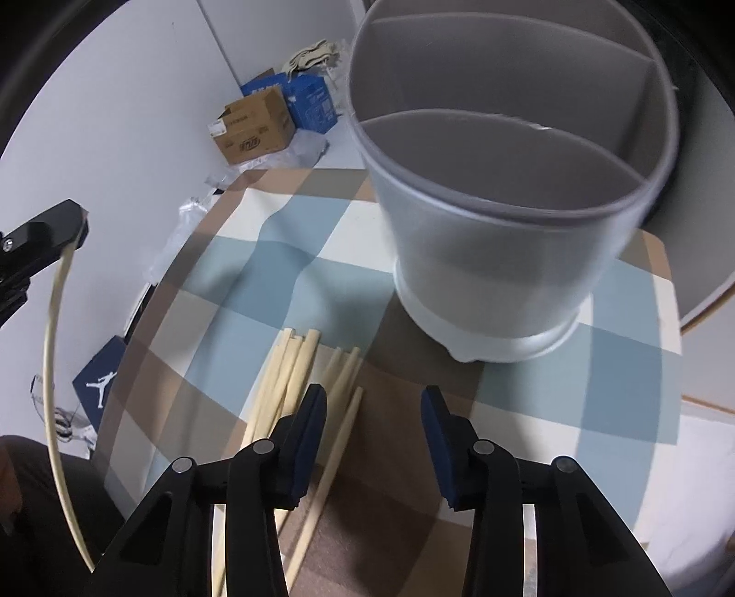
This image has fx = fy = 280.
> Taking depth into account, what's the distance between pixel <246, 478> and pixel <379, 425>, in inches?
Approx. 3.3 in.
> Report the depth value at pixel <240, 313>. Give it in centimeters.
Approx. 18.5 cm.
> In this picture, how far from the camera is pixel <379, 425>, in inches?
Approx. 5.4 in.
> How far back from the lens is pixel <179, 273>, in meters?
Approx. 0.221 m.
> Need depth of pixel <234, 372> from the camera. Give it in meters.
Approx. 0.165 m.
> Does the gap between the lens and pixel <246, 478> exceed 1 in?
Yes.
